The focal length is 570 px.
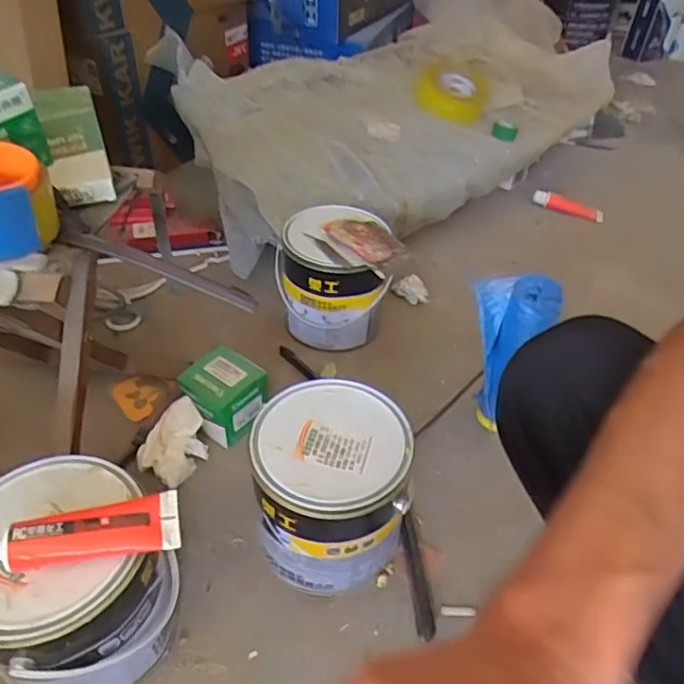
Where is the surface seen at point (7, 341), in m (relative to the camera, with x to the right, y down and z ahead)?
(-0.388, -0.001, 0.659)

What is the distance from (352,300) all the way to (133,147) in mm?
607

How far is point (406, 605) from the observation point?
1.908ft

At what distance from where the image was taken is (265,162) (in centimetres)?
89.0

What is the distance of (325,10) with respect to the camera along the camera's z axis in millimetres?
1139

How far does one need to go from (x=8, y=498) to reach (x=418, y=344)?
578 millimetres

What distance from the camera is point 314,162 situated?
0.895 m

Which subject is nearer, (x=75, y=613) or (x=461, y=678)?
(x=461, y=678)

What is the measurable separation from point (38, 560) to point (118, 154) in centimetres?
85.7

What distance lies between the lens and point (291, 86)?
1.043 meters

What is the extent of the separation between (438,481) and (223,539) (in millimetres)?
262

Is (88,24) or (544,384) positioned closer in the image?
(544,384)

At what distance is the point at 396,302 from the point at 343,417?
40.9cm

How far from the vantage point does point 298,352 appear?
0.833m

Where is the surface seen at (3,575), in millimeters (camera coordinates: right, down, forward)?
(-253, 174, 424)

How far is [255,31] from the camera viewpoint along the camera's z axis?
4.132 feet

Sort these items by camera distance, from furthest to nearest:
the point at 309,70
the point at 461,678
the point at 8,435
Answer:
the point at 309,70 → the point at 8,435 → the point at 461,678

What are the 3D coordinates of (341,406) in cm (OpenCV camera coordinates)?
(0.0, 6.4, 56.6)

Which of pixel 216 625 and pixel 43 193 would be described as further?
pixel 216 625

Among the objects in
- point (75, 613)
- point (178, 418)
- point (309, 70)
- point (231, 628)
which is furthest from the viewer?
point (309, 70)

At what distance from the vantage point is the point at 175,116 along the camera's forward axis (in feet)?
3.700

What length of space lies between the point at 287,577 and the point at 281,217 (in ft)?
1.675

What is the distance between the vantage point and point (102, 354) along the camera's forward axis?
0.707 meters
